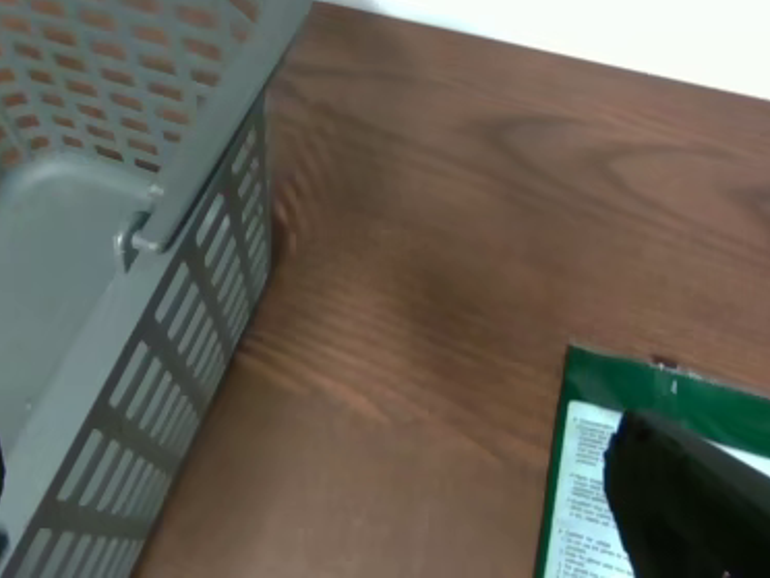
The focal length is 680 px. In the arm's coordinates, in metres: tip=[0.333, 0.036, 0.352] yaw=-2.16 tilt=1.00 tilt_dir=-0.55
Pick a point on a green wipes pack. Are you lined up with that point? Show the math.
Green wipes pack: at (735, 419)
Going straight down, the gripper lands at: (330, 572)
Gap right in the image ≈ 0.261 m
Gap up in the image ≈ 0.085 m
Image right, in the arm's axes = (cos(yaw), sin(yaw)) = (cos(-2.16), sin(-2.16)) = (-0.556, -0.831)
Image up, in the arm's axes = (-sin(yaw), cos(yaw)) = (0.831, -0.556)
Move = gap right × image right + gap up × image up = 0.261 × (-0.556, -0.831) + 0.085 × (0.831, -0.556) = (-0.074, -0.264) m
Target = tip + move = (0.333, 0.036) + (-0.074, -0.264) = (0.259, -0.228) m
Distance to move = √((-0.074)² + (-0.264)²) = 0.274 m
Lined up (within 0.02 m)? 0.274 ≥ 0.02, so no
